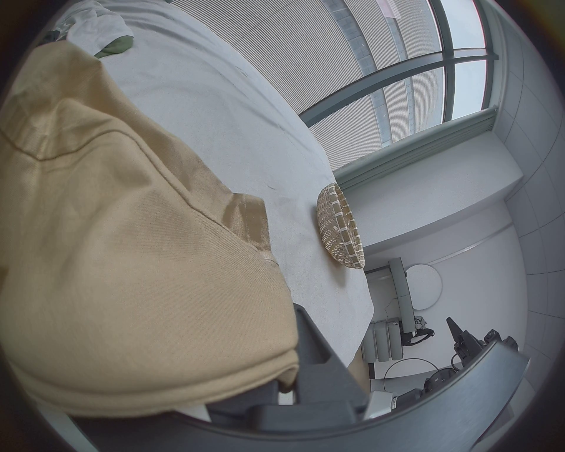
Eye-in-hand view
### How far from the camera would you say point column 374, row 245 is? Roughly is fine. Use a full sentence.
The estimated depth of point column 374, row 245 from the camera is 5 ft.

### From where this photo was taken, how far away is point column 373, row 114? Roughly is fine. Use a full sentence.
The camera sees point column 373, row 114 at a depth of 3 ft.

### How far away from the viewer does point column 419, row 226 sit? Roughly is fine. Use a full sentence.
In this image, the depth of point column 419, row 226 is roughly 4 ft.

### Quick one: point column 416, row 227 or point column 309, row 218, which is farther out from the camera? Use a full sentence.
Of point column 309, row 218 and point column 416, row 227, the more distant from the viewpoint is point column 416, row 227.

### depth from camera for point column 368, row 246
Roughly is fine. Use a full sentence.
From the lens, point column 368, row 246 is about 5 ft away.

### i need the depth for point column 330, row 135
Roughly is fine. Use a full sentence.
The range from the camera to point column 330, row 135 is 4 ft.

